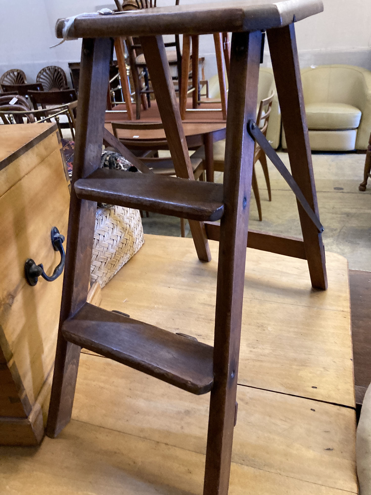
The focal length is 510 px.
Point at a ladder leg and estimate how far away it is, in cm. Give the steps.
Location: (79, 222)
Edge pixels: (55, 436), (100, 38)
Span in pixels = √((100 - 55)² + (436 - 38)²) = 401 px
Physical span ≈ 80.4 cm
Depth = focal length × physical span / span in pixels = 510 × 80.4 / 401 = 102.3 cm
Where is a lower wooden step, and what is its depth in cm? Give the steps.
Location: (143, 347)
Edge pixels: (69, 319), (213, 374)
Span in pixels = √((213 - 69)² + (374 - 319)²) = 154 px
Physical span ≈ 29.3 cm
Depth = focal length × physical span / span in pixels = 510 × 29.3 / 154 = 97.0 cm
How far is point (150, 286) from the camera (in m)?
1.421
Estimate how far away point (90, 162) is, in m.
1.022
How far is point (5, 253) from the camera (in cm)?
94.7
